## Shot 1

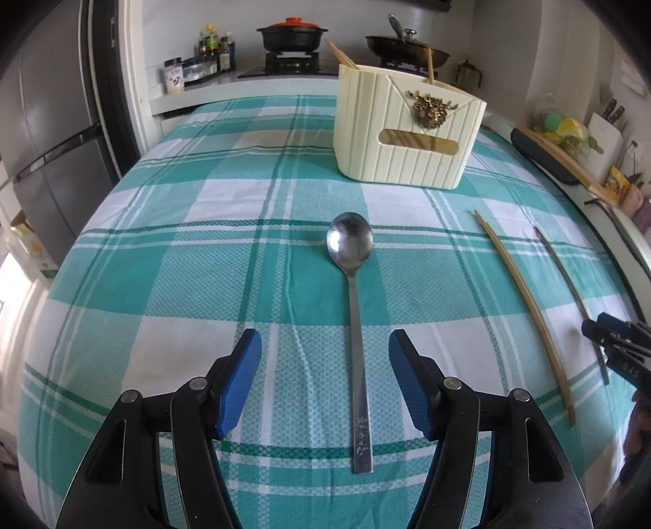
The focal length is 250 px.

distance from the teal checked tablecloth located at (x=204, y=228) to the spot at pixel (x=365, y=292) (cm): 15.1
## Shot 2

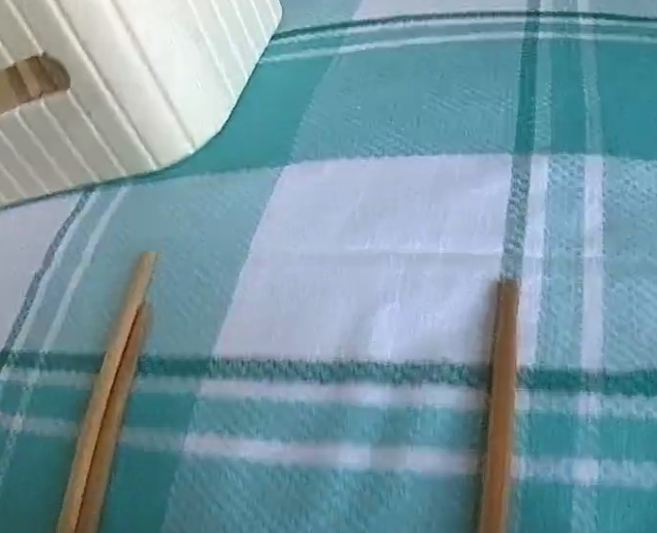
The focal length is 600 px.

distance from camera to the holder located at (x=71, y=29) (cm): 17.2
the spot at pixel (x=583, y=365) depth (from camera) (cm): 13.1
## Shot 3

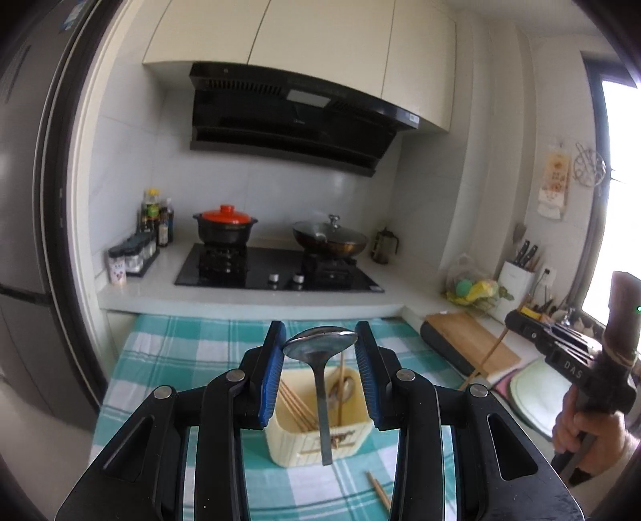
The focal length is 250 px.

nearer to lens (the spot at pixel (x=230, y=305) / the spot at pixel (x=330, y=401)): spot at pixel (x=330, y=401)
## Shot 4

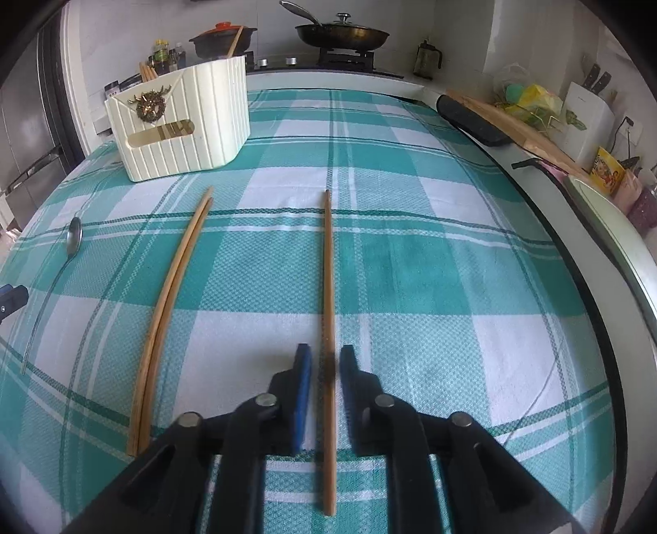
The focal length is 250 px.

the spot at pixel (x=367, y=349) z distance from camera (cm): 13.2
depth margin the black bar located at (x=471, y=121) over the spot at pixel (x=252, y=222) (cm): 15.5
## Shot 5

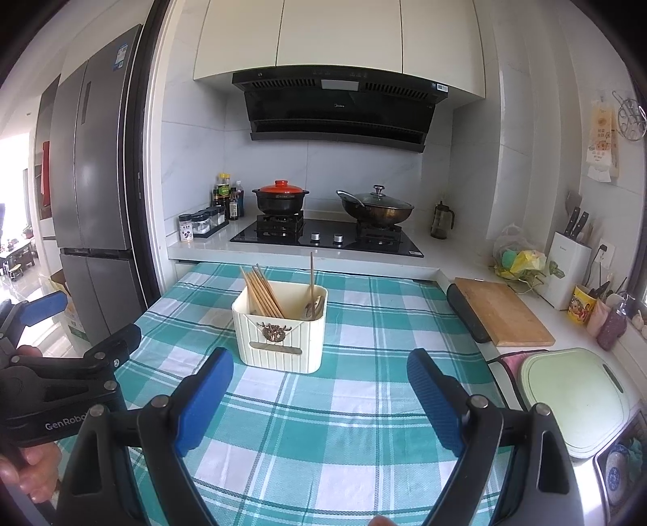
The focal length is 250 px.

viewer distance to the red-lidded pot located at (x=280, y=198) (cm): 97.8
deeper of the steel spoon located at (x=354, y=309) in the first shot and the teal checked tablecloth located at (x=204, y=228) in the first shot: teal checked tablecloth
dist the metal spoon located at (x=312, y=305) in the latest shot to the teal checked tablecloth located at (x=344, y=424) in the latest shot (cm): 23.6
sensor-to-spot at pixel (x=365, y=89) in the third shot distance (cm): 72.2
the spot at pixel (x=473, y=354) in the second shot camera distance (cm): 14.1
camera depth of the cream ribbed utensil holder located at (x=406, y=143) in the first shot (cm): 23.2
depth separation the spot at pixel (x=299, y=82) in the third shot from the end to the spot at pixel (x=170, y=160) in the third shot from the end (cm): 25.7
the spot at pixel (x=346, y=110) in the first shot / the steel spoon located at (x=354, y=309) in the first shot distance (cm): 20.4
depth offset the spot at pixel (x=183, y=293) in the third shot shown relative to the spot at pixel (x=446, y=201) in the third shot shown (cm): -29.8
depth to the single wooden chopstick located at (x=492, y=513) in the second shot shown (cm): 11.5
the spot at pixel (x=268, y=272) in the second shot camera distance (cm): 17.7
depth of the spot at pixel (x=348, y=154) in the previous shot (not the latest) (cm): 28.2
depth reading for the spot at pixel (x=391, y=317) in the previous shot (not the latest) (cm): 14.5
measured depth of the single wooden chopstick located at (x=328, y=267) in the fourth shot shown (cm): 16.6
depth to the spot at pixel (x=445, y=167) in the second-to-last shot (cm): 28.6
